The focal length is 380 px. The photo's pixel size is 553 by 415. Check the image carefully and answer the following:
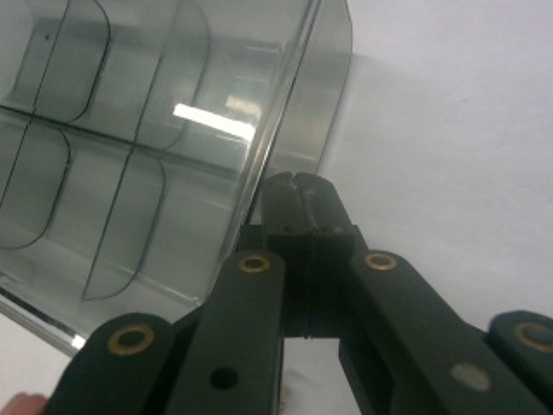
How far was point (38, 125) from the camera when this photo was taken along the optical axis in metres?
0.194

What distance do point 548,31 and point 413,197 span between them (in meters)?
0.062

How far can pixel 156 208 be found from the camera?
0.163 metres

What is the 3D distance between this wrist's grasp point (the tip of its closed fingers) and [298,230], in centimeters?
3.0

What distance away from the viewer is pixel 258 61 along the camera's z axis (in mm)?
148

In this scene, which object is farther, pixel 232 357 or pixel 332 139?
pixel 332 139

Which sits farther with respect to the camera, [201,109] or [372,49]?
[201,109]

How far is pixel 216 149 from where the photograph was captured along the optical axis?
0.155 m

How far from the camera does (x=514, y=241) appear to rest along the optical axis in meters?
0.113

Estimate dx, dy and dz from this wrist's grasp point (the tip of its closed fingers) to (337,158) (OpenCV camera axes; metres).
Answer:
(0.016, -0.024, 0.022)

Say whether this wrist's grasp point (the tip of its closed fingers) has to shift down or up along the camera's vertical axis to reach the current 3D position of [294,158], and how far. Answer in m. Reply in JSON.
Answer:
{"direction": "up", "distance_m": 0.023}

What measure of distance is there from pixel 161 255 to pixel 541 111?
14.5 centimetres

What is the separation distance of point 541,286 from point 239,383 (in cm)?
10.1

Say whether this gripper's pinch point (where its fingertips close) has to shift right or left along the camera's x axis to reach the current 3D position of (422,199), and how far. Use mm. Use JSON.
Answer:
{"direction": "right", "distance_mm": 42}

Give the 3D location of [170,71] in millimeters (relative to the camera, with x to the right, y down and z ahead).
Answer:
(-48, -61, 167)

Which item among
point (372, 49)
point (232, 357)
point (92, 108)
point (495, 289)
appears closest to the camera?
point (232, 357)

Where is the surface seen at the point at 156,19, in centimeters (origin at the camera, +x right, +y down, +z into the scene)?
(-5.6, -8.7, 17.3)

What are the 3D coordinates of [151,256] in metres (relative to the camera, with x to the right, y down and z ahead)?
(-0.054, 0.021, 0.162)

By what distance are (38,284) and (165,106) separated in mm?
106

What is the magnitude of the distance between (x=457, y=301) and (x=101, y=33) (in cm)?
19.6

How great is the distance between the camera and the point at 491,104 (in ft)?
0.385

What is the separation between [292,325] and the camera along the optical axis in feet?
0.275

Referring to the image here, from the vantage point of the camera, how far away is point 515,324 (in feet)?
0.201

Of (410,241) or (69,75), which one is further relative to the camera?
(69,75)

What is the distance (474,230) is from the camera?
0.117m

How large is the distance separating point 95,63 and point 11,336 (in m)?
0.141

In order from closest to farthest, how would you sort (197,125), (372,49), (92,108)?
(372,49) < (197,125) < (92,108)
